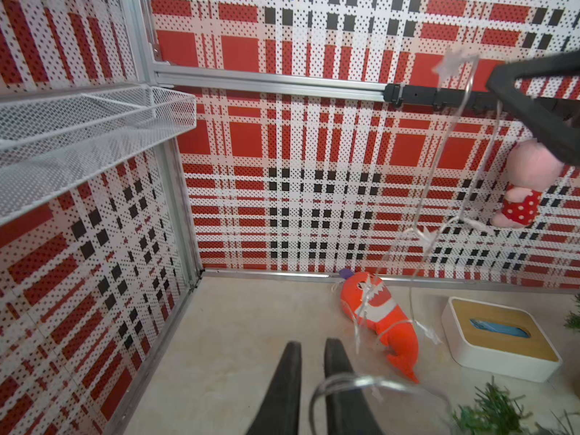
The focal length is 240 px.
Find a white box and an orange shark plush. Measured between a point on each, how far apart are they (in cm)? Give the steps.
White box: pixel (497, 352), depth ≈ 46.7 cm
Orange shark plush: pixel (381, 311), depth ≈ 50.4 cm
Gap in the image plane ≈ 21.9 cm
Depth gap = 50.4 − 46.7 = 3.7 cm
Total distance = √(gap in the image plane² + depth gap²) = √(21.9² + 3.7²) = 22.2 cm
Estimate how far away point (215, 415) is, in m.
0.40
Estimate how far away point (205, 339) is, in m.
0.51
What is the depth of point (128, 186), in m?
0.44
